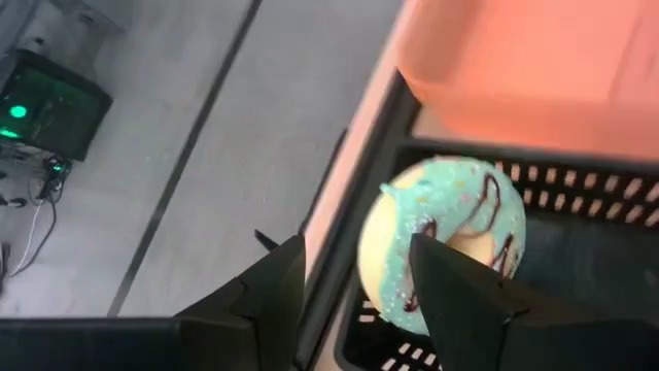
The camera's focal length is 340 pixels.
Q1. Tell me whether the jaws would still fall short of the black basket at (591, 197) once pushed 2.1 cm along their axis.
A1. yep

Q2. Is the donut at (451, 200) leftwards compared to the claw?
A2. nope

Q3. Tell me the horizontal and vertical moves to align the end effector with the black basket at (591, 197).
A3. Go 10.7 cm to the right and 0.1 cm up.

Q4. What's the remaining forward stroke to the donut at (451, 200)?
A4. I'd say 2.7 cm.

